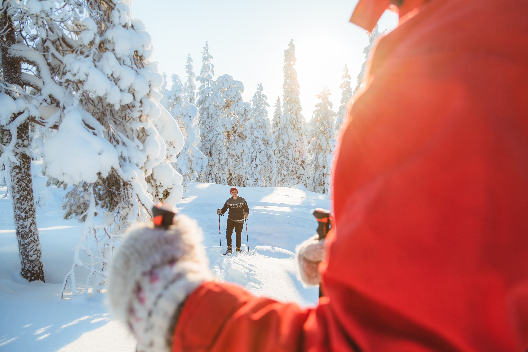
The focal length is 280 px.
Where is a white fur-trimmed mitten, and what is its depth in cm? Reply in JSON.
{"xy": [309, 260], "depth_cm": 61.2}
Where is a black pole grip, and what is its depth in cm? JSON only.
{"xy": [322, 222], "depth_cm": 62.5}
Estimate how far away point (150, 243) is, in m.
0.530
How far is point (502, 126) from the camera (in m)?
0.432
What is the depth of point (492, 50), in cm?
43.5
